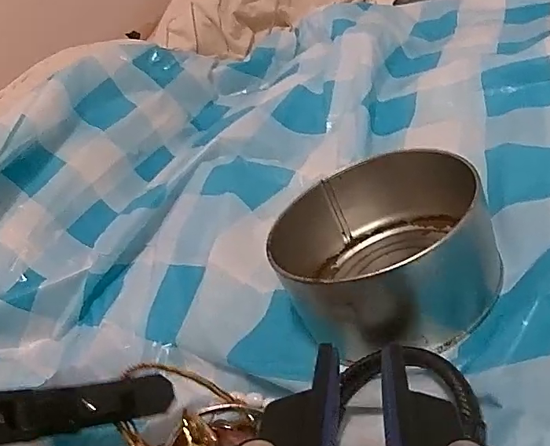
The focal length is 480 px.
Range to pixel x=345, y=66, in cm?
40.9 centimeters.
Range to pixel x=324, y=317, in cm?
19.1 centimeters.
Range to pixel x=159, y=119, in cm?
55.9 centimeters.
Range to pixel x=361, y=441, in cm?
17.7 centimeters.
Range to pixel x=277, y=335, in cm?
24.0 centimeters.
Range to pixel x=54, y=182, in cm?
46.4 centimeters.
